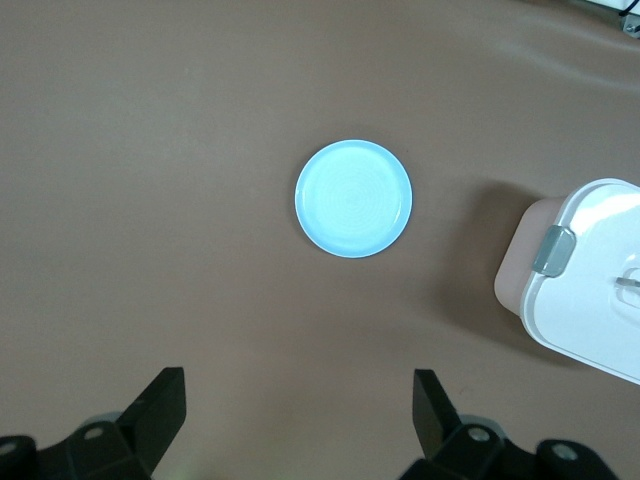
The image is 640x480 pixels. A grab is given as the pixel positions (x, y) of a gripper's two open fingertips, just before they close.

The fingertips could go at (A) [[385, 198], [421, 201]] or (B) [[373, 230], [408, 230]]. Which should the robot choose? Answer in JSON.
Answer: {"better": "A", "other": "slips"}

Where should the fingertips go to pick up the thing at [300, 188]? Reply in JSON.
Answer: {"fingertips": [[356, 239], [357, 262]]}

